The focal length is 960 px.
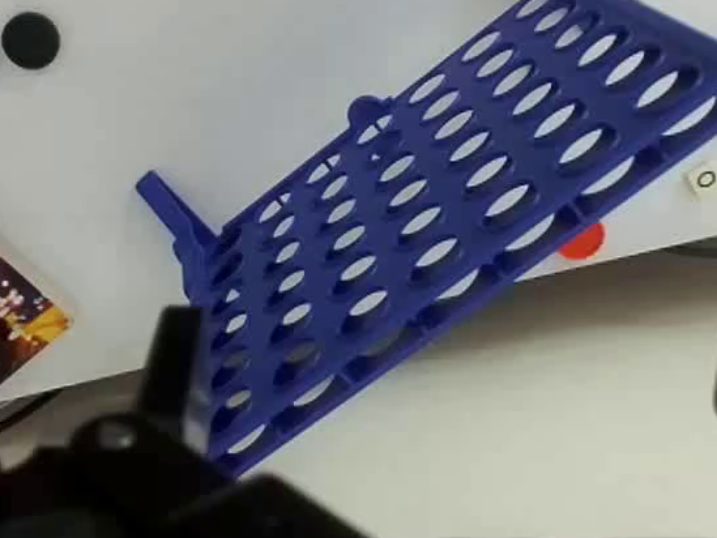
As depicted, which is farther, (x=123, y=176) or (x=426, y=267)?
(x=123, y=176)

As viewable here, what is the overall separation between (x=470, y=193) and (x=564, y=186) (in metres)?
0.051

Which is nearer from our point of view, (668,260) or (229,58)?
(229,58)

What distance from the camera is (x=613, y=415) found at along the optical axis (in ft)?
1.953

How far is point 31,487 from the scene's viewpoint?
113 mm

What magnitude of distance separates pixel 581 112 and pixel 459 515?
261 mm

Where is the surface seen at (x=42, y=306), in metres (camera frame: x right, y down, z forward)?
(-0.191, 0.023, 0.569)

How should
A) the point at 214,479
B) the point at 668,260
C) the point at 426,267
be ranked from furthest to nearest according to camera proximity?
1. the point at 668,260
2. the point at 426,267
3. the point at 214,479

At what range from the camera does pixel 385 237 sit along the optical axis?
0.410 metres

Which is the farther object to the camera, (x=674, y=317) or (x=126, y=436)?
(x=674, y=317)

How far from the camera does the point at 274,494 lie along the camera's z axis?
99mm

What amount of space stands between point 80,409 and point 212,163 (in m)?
0.215

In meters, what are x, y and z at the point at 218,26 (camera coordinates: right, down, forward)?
(-0.080, -0.139, 0.539)

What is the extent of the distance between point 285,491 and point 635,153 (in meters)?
0.278

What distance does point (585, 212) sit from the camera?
347mm

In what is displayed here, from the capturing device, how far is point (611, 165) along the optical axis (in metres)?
0.338

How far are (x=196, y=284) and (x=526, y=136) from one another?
204 mm

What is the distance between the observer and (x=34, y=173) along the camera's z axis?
0.562 m

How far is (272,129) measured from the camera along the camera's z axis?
1.875ft

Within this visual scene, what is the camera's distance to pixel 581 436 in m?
0.585

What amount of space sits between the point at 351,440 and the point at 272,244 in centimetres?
17.7

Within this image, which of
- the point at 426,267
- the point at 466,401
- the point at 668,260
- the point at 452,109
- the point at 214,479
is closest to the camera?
the point at 214,479

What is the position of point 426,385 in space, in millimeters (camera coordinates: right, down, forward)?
(44, 76, 640)
